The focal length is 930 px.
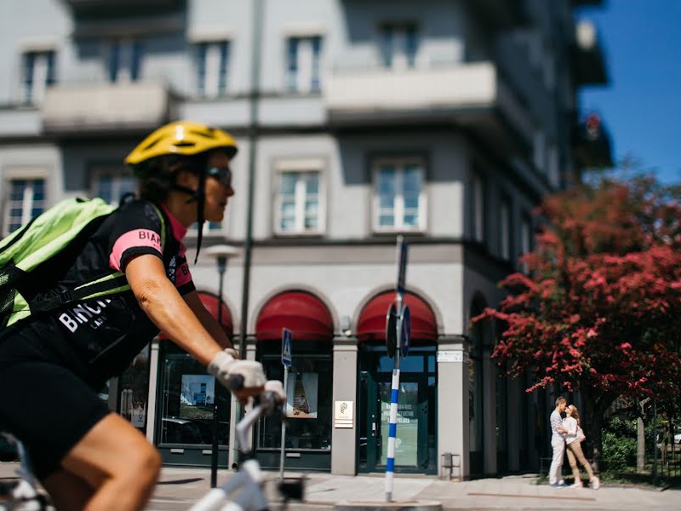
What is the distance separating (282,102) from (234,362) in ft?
67.0

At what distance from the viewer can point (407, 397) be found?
2092cm

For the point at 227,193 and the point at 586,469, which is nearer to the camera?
the point at 227,193

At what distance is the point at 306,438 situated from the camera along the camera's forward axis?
2107cm

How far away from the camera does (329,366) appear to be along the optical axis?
21.4m

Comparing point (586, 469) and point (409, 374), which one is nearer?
point (586, 469)

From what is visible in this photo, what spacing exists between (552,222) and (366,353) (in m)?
8.09

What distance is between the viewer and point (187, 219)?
377cm

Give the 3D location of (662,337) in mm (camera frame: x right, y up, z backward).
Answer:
(6421, -1637, -18678)

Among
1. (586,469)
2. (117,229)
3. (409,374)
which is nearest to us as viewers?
(117,229)

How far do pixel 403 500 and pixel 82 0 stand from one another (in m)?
15.8

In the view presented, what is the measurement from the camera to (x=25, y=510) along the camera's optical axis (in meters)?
3.10

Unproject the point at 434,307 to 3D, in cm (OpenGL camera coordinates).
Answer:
(215, -118, -2135)

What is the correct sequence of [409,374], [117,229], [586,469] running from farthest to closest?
[409,374] > [586,469] > [117,229]

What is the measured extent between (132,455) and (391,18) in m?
21.1

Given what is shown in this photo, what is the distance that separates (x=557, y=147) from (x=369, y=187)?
45.3 feet

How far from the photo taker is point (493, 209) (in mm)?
24763

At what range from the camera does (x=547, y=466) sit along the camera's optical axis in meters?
18.5

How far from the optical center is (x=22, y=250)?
3.45 meters

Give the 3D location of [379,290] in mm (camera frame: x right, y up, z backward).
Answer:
(899, -821, -21698)

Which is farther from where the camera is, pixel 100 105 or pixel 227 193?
pixel 100 105

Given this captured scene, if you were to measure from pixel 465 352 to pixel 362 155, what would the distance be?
5301mm

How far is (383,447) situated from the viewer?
20746mm
